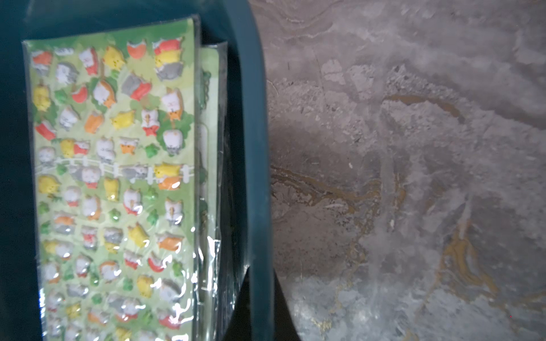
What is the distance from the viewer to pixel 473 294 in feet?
0.329

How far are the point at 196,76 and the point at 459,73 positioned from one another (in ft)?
0.448

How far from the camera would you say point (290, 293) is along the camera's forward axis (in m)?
0.124

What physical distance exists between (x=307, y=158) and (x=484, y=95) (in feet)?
0.314

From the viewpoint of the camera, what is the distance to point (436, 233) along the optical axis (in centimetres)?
10.5

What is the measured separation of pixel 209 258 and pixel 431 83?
0.475ft

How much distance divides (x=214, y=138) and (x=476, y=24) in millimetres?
149

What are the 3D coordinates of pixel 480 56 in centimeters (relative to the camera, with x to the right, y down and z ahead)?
(11.5, -5.5, 10.1)

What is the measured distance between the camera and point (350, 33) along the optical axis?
117 mm

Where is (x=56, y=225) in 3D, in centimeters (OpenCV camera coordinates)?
(-10.4, 2.7, 9.6)

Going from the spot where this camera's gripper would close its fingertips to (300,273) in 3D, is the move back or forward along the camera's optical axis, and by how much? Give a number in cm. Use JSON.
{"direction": "forward", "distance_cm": 2.8}

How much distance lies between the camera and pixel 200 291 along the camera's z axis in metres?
0.085

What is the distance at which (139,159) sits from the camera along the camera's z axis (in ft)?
0.273

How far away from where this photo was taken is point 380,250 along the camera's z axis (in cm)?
11.2

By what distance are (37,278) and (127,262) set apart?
0.058 m

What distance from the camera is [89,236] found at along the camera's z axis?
0.304ft

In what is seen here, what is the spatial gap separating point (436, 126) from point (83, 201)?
187 millimetres

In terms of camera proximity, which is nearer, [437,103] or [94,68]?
[94,68]

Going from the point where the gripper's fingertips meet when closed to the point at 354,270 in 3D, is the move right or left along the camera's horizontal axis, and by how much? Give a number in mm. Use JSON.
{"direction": "right", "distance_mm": 55}

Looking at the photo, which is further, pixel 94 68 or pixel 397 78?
pixel 397 78

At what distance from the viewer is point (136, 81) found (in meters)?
0.080

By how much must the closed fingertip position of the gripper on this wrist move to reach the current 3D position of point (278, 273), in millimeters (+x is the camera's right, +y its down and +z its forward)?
(9, 14, 31)

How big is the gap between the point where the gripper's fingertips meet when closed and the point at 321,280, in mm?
46

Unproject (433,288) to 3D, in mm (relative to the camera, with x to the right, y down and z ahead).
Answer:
(94, 62, 105)

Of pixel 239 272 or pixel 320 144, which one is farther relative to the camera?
pixel 320 144
